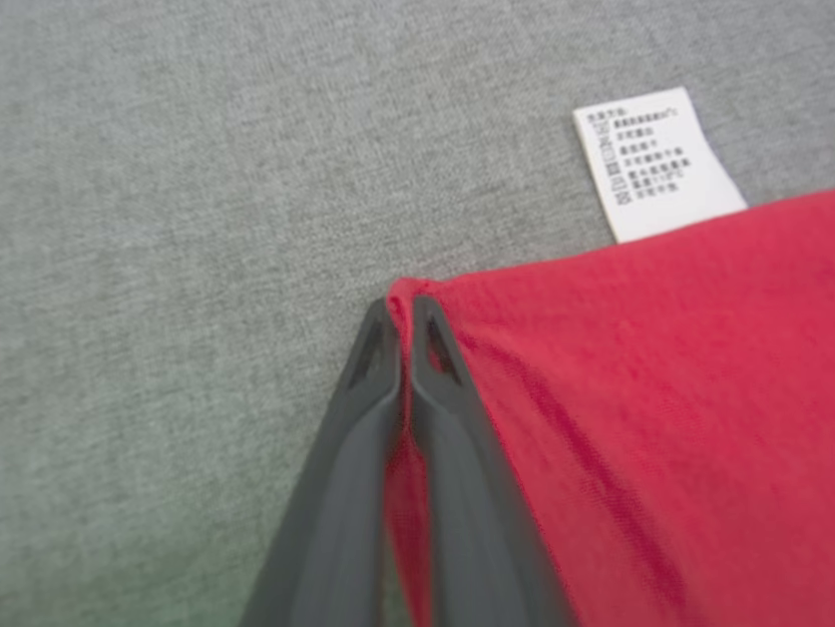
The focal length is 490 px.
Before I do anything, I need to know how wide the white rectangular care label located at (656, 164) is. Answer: I'd estimate 0.025 m.
